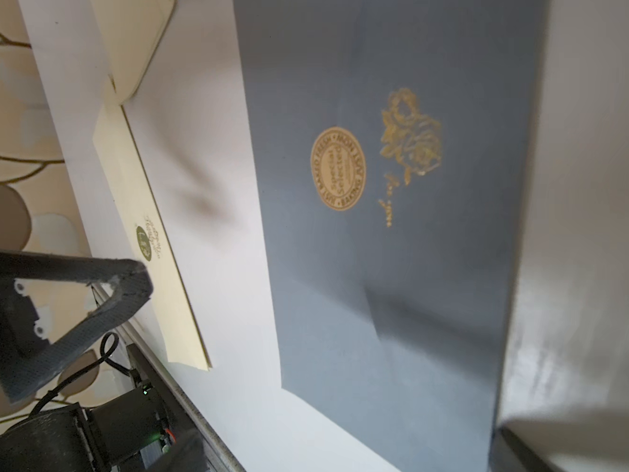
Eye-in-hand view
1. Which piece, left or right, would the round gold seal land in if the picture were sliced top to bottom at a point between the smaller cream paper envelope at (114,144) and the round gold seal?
right
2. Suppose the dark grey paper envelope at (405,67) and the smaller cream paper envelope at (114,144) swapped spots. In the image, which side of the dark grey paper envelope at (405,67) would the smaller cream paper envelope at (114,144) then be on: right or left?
right
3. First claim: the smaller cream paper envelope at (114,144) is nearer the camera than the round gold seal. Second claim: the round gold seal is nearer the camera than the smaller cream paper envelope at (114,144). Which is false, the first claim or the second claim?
the first claim
